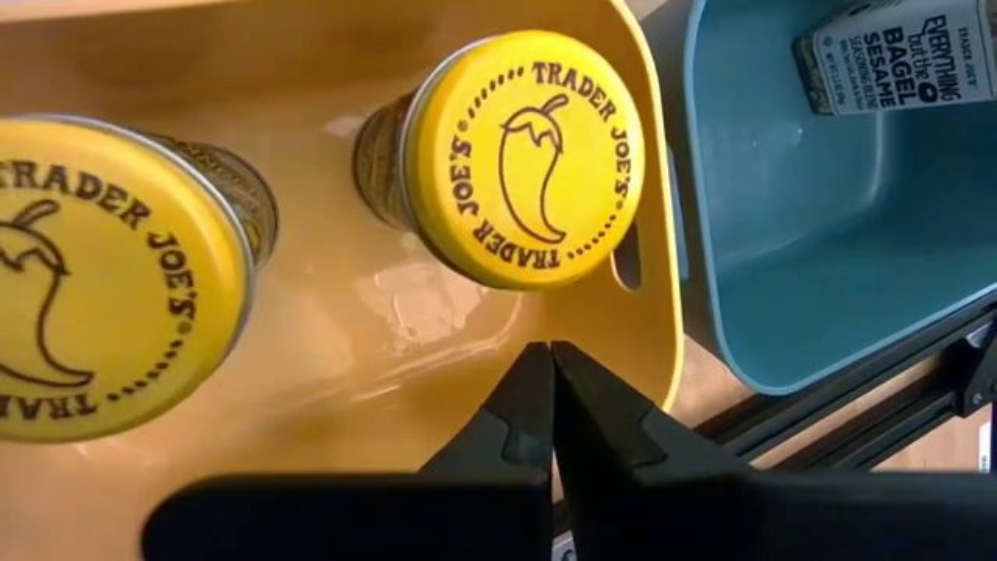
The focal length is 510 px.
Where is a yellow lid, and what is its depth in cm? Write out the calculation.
Position in the image: (524, 137)
Edge pixels: (524, 31), (524, 289)
Span in the image = 289 - 31 = 258 px
Actual span ≈ 4.7 cm
Depth = focal length × actual span / span in the image = 510 × 4.7 / 258 = 9.3 cm
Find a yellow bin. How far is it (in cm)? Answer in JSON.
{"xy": [379, 345], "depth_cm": 20.6}
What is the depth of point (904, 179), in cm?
27.4
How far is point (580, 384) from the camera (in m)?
0.083
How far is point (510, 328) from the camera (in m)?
0.222
